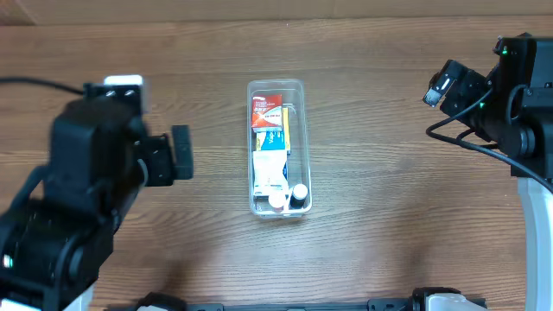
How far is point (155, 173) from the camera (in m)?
0.47
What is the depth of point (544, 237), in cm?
38.3
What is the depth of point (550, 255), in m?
0.38
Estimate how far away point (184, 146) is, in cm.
47.7
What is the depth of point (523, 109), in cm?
41.8
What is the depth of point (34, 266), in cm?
29.6
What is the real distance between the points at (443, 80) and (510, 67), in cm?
12.3
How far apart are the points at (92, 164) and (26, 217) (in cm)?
6.3
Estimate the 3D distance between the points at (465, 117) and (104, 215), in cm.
46.9
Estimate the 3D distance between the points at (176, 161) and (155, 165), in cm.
2.9
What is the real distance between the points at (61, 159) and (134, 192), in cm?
9.5
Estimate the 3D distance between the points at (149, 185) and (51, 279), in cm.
19.0
